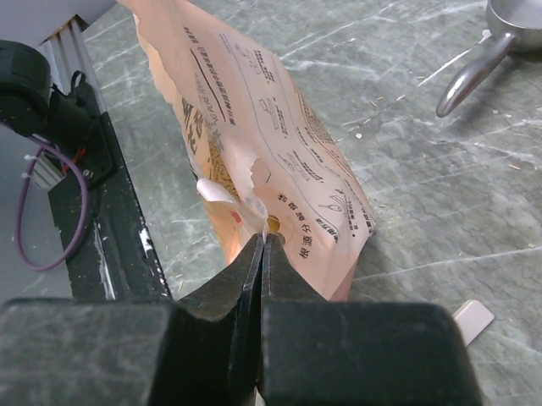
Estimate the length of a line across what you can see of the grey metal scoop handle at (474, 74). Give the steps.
True span ≈ 1.8 cm
Edges: (466, 65), (481, 81)
Span in the image = sqrt((481 - 466)^2 + (81 - 65)^2) = 22 px
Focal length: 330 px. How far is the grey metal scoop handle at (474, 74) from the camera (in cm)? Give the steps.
Distance from the camera = focal length * true span / span in the image = 330 * 1.8 / 22 = 27.0 cm
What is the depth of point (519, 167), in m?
0.276
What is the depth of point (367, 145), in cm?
33.1
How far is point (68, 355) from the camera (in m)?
0.031
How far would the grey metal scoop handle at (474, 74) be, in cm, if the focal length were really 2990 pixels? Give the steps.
Distance from the camera = focal length * true span / span in the image = 2990 * 1.8 / 22 = 244.6 cm
